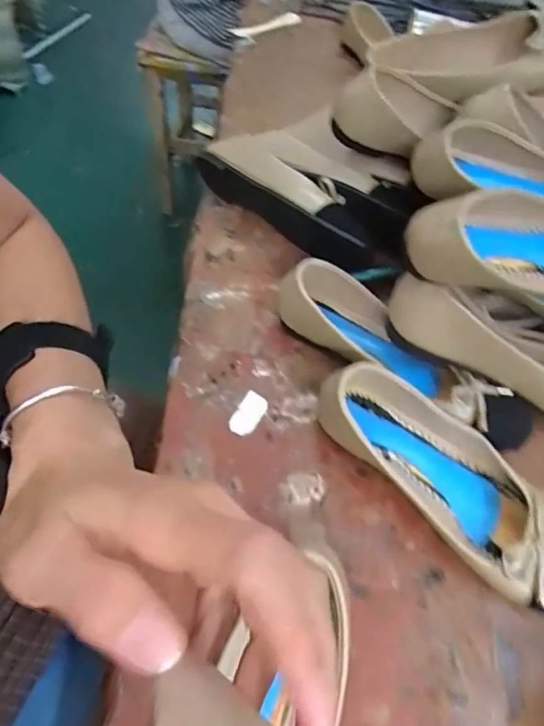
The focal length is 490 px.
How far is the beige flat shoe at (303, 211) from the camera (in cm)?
54.8
